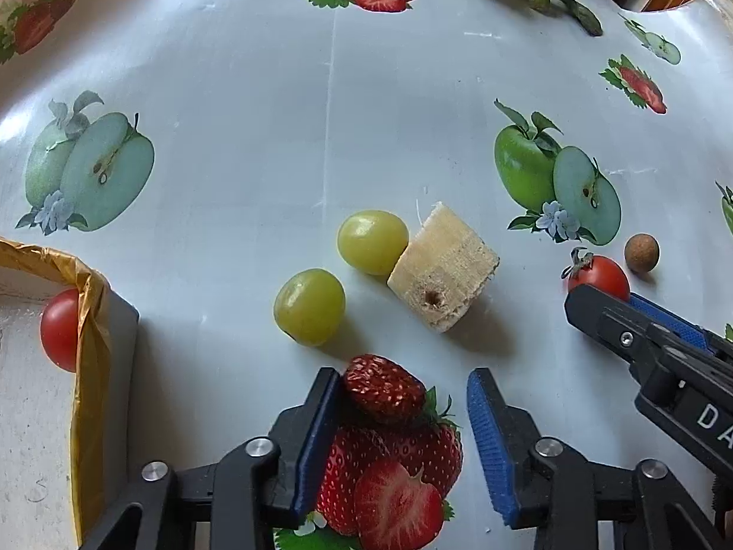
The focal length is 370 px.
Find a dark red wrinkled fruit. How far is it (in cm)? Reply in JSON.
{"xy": [383, 390], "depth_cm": 11.5}
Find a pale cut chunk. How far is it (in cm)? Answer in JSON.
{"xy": [444, 277], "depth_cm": 11.6}
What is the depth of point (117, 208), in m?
0.12
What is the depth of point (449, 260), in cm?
11.7
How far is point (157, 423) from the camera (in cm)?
10.4
